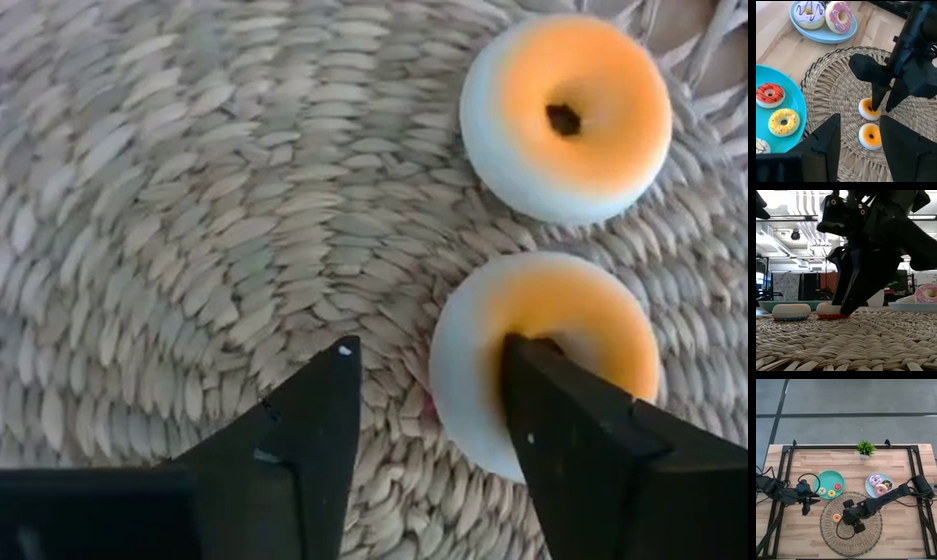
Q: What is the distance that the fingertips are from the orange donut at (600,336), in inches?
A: roughly 1.3 inches
